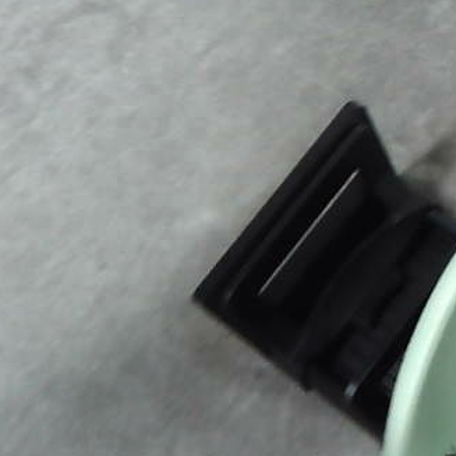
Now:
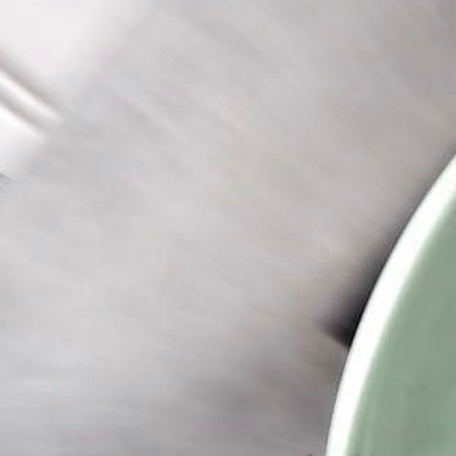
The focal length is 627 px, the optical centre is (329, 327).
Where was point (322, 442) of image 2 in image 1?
[214, 444]
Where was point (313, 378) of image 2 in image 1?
[203, 374]
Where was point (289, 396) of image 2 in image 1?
[176, 395]
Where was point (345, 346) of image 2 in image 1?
[238, 337]
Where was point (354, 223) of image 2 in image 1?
[248, 206]
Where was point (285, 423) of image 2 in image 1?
[172, 425]
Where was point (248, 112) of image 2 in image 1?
[131, 92]
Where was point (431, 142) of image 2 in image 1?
[327, 121]
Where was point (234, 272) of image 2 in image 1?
[115, 262]
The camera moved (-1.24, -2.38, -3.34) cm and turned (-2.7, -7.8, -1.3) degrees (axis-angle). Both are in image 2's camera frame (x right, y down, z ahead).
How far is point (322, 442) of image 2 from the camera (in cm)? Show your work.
Match in image 1: (214, 444)
Lens distortion: small
Corrected for the turn = (214, 444) rotated by (2.7, 7.8, 1.3) degrees = (299, 410)
Parallax in y = 410 − 442 = -32 px
Pixels from centre = 410 − 327 = 83 px
Depth = (focal length × move down − pixels from centre × move ahead) ÷ parallax = (627 × (-2.38) − 83 × (-3.34)) ÷ (-32) = (-1492.26 − (-277.22)) ÷ (-32) = -1215.04 ÷ (-32) = 38.0 cm
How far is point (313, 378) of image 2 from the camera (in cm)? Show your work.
Match in image 1: (203, 374)
Lens distortion: small
Corrected for the turn = (203, 374) rotated by (2.7, 7.8, 1.3) degrees = (289, 342)
Parallax in y = 342 − 378 = -36 px
Pixels from centre = 342 − 327 = 15 px
Depth = (focal length × move down − pixels from centre × move ahead) ÷ parallax = (627 × (-2.38) − 15 × (-3.34)) ÷ (-36) = (-1492.26 − (-50.1)) ÷ (-36) = -1442.16 ÷ (-36) = 40.1 cm
